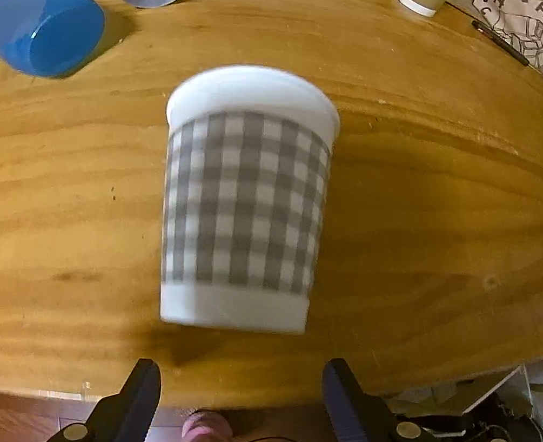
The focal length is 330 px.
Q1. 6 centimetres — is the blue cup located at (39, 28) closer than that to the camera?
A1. No

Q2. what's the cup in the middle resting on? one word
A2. Table

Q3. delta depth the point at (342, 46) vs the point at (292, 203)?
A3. 13.9 centimetres

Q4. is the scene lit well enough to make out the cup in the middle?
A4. Yes, well enough lit

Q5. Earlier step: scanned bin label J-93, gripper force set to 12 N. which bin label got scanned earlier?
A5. J-93

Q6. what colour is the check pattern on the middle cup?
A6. The check pattern is grey and white.

